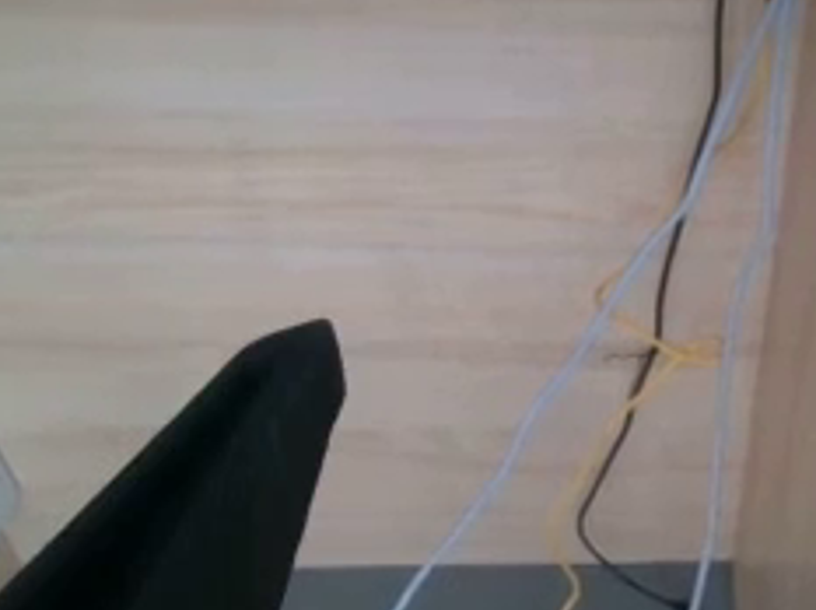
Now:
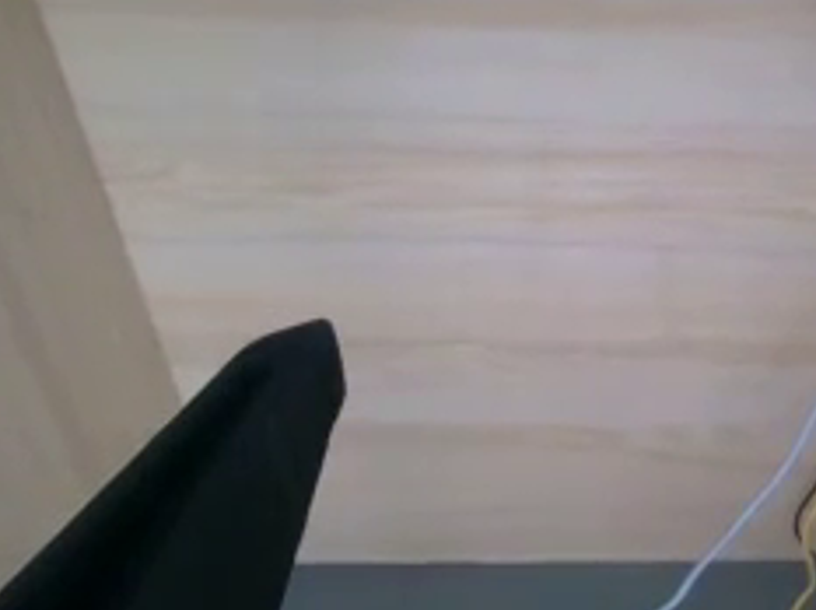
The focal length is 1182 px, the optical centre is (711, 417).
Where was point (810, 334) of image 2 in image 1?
[558, 334]
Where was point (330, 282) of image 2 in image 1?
[52, 285]
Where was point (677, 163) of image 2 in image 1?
[379, 158]
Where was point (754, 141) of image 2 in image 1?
[454, 136]
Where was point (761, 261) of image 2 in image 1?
[489, 258]
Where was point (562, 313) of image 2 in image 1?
[297, 312]
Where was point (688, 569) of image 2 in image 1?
[482, 572]
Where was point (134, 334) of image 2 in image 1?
out of view
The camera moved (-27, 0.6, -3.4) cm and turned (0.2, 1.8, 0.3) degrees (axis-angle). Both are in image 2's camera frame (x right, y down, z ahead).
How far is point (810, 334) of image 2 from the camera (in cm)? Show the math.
Same point in image 1: (558, 334)
Lens distortion: small
With the camera's turn undone = (558, 334) rotated by (-0.2, -1.8, -0.3) degrees = (520, 339)
Disparity in x = 520 - 810 = -290 px
Pixels from centre = 520 - 711 = -191 px
Depth = (focal length * move right - pixels from centre * move ahead) / disparity = (1182 * (-27) - (-191) * (-3.4)) / (-290) = (-31914 - 649.4) / (-290) = -32563.4 / (-290) = 112.3 cm
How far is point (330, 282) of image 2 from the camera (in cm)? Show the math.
Same point in image 1: (52, 285)
Lens distortion: small
With the camera's turn undone = (52, 285) rotated by (-0.2, -1.8, -0.3) degrees = (2, 290)
Disparity in x = 2 - 330 = -328 px
Pixels from centre = 2 - 711 = -709 px
Depth = (focal length * move right - pixels from centre * move ahead) / disparity = (1182 * (-27) - (-709) * (-3.4)) / (-328) = (-31914 - 2410.6) / (-328) = -34324.6 / (-328) = 104.6 cm
